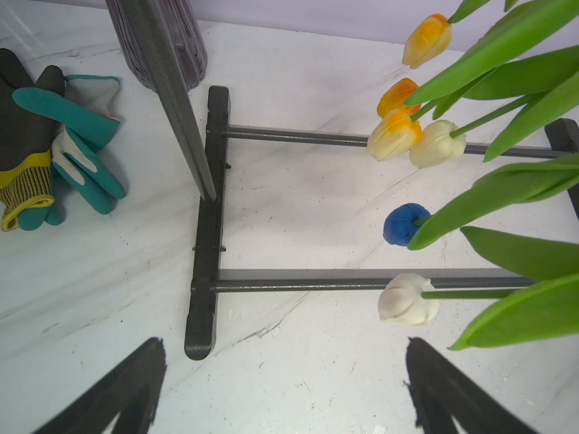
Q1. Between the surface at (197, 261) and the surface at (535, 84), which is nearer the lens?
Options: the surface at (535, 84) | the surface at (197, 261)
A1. the surface at (535, 84)

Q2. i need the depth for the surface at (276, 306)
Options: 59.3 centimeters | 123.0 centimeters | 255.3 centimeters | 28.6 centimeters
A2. 28.6 centimeters

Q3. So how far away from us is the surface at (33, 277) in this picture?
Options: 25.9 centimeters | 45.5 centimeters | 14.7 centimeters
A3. 25.9 centimeters

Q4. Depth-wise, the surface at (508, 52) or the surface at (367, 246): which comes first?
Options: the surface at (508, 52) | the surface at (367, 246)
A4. the surface at (508, 52)

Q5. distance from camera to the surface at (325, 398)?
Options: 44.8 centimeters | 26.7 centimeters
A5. 26.7 centimeters

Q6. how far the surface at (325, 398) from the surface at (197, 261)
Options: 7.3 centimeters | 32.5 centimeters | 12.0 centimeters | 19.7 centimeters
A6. 19.7 centimeters

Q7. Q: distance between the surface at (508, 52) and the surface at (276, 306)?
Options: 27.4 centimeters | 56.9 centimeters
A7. 27.4 centimeters

